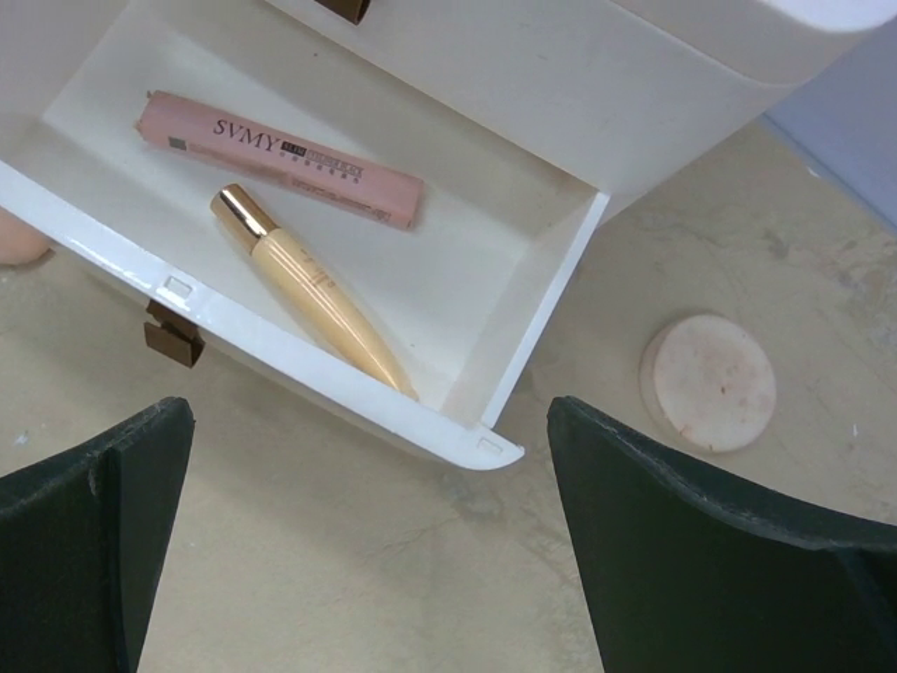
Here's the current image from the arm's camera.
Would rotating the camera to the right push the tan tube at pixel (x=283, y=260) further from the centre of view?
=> yes
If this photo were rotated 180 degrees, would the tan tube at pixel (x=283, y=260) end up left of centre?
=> no
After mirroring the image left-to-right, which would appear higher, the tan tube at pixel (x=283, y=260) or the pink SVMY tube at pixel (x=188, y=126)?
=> the pink SVMY tube
